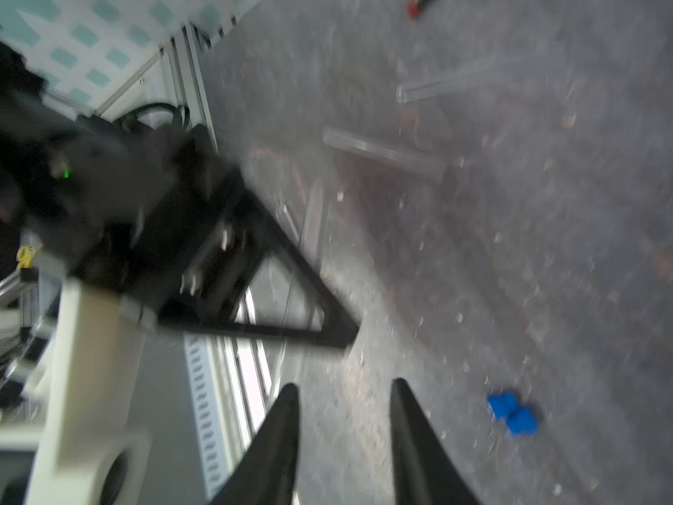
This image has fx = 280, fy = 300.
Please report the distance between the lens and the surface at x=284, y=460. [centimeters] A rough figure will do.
~8 centimeters.
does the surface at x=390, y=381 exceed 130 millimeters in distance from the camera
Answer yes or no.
Yes.
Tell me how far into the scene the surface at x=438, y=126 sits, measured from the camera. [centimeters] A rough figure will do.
~29 centimeters.
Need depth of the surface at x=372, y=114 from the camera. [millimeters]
~325 millimeters.
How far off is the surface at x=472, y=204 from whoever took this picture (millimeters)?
~269 millimeters.
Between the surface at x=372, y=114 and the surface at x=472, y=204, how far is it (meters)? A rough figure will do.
~0.15 meters.
